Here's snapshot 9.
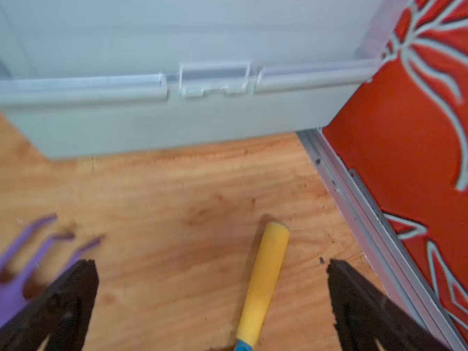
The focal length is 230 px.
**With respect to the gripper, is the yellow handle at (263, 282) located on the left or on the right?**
For the yellow handle at (263, 282), it's right.

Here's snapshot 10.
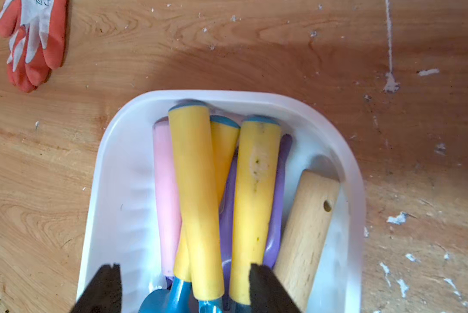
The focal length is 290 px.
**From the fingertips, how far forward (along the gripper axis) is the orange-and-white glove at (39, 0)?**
About 30.9 centimetres, forward only.

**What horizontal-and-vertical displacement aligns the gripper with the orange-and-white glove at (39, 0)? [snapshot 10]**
Correction is 18.7 centimetres left and 5.0 centimetres up.

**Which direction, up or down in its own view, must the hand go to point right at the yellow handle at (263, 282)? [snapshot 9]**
Go down to aim at the yellow handle at (263, 282).

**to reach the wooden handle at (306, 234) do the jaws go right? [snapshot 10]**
yes

